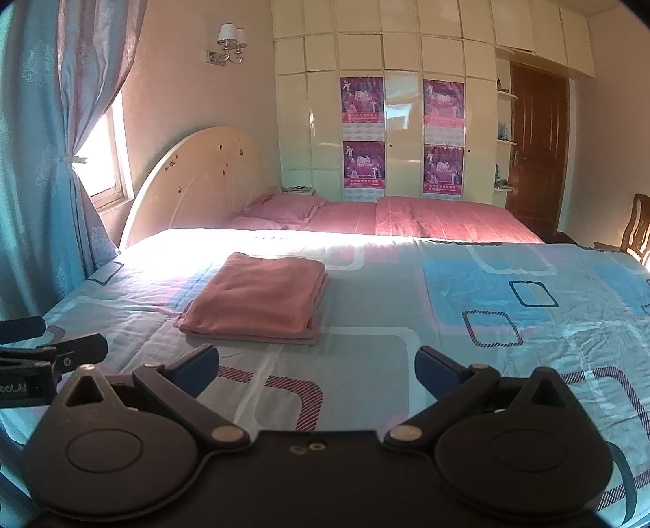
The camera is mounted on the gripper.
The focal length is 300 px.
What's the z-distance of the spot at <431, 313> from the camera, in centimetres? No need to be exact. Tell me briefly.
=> The estimated depth of the spot at <431, 313> from the camera is 58 cm.
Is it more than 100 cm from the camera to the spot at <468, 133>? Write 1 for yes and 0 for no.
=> 1
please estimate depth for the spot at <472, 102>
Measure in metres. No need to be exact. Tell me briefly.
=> From where the picture was taken, the spot at <472, 102> is about 2.19 m away.
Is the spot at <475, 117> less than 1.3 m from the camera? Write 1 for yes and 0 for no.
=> 0
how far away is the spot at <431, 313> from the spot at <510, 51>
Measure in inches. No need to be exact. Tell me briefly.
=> Measured in 3D, the distance from the spot at <510, 51> to the spot at <431, 313> is 118 in.
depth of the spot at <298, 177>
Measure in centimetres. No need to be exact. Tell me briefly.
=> The distance between the lens and the spot at <298, 177> is 282 cm.
